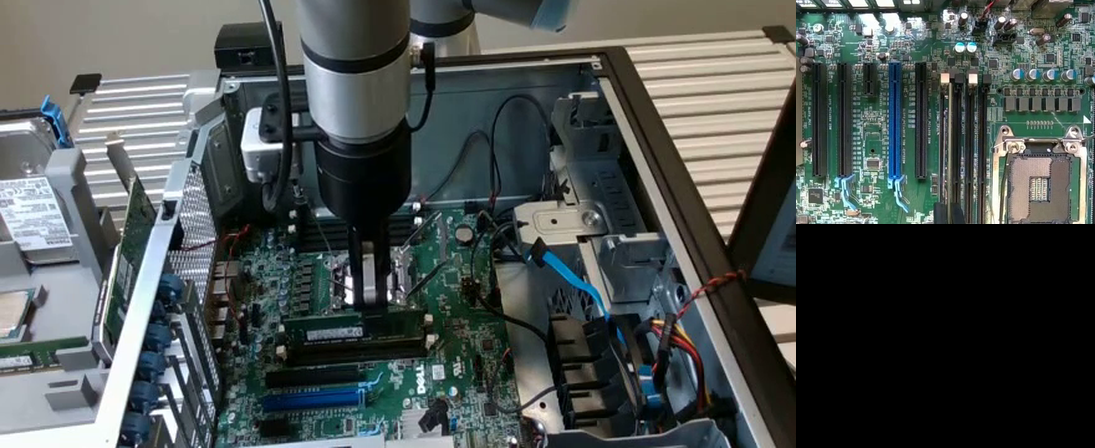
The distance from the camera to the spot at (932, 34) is 7.7 inches.
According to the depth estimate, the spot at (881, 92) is 7.6 inches from the camera.
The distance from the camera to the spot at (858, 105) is 7.6 inches.
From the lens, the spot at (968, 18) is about 7.8 inches away.
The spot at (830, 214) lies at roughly 7.4 inches from the camera.
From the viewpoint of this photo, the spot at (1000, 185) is 7.7 inches away.
